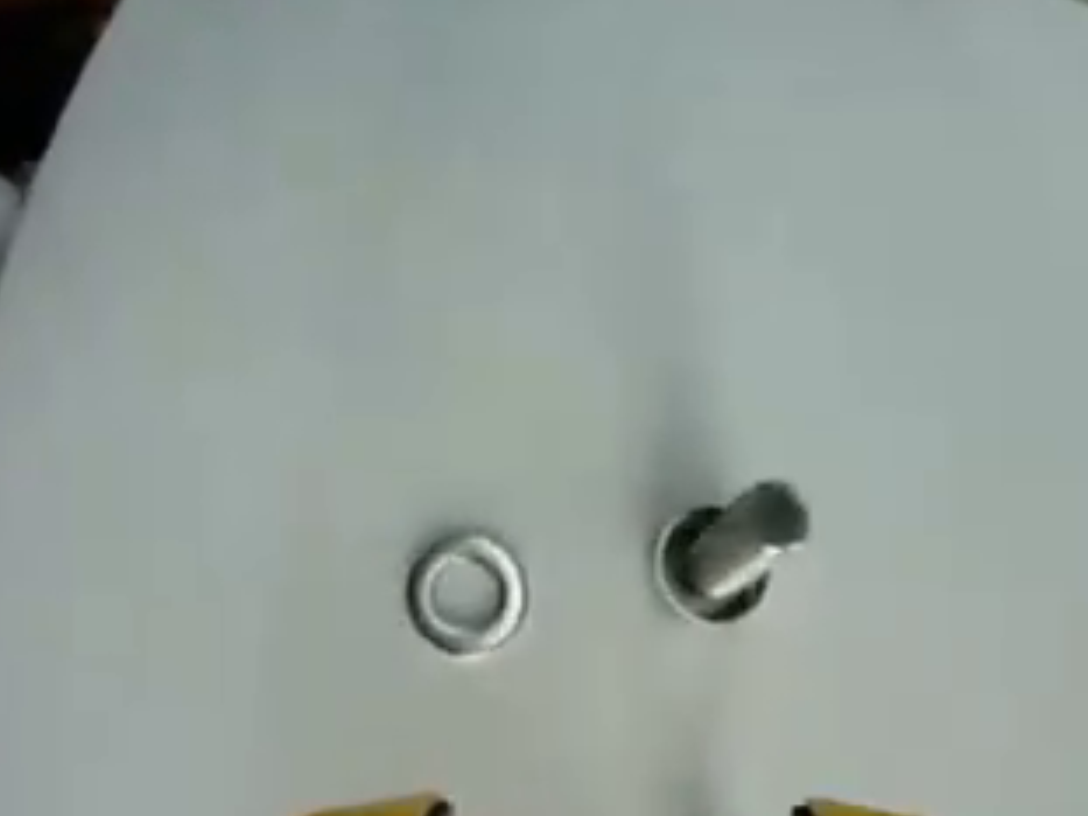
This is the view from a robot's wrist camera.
From the camera, how far is the metal washer at (484, 555) (mm)? Just the number.
222
Determine the physical width of the metal washer at (484, 555). I need it in mm. Just the number.
35
